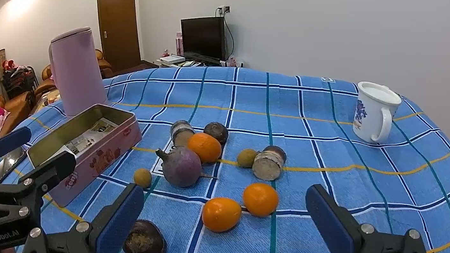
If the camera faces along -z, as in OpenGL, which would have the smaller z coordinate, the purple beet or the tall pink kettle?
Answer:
the tall pink kettle
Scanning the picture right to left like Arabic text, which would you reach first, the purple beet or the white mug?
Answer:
the white mug
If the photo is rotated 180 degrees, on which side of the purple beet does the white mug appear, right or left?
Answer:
left
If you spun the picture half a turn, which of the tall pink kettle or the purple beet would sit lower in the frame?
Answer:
the tall pink kettle
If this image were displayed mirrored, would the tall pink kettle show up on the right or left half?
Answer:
right
